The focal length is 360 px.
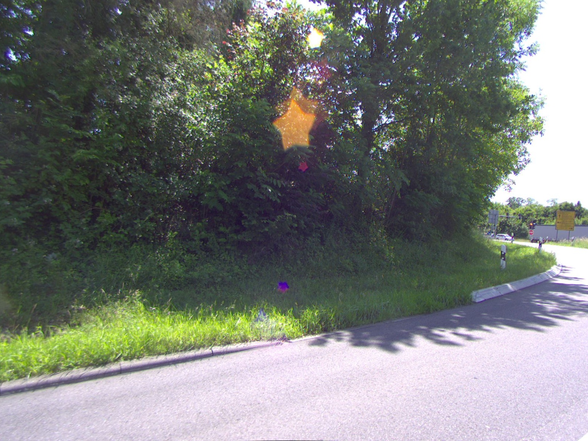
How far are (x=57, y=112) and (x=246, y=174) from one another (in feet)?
13.5

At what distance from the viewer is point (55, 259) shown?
264 inches

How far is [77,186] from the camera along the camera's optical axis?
7.32 m

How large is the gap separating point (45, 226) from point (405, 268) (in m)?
9.45

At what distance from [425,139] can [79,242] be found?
1089 centimetres

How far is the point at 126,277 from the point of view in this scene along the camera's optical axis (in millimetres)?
6977

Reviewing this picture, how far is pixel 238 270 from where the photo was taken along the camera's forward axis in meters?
8.25

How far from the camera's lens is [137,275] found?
23.3 ft

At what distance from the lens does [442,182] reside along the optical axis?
45.2ft

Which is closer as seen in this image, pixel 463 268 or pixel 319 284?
pixel 319 284

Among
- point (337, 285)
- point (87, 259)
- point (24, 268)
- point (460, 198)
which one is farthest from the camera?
point (460, 198)

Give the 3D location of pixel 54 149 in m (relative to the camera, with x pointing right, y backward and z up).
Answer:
(-4.78, -7.20, 1.37)

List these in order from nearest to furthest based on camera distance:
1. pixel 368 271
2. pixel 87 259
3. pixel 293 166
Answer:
pixel 87 259, pixel 293 166, pixel 368 271

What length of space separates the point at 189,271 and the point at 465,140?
12.4 meters

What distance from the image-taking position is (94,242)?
7480 mm

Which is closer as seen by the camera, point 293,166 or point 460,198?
point 293,166

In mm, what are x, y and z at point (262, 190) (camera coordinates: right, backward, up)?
(-837, -9726, 774)

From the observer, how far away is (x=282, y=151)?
9674 mm

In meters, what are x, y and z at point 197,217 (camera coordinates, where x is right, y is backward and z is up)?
(-2.25, -8.41, 0.08)

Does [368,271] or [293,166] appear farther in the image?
[368,271]

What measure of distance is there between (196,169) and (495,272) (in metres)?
8.20

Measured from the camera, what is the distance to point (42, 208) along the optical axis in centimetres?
727

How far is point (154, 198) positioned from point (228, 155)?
200 centimetres
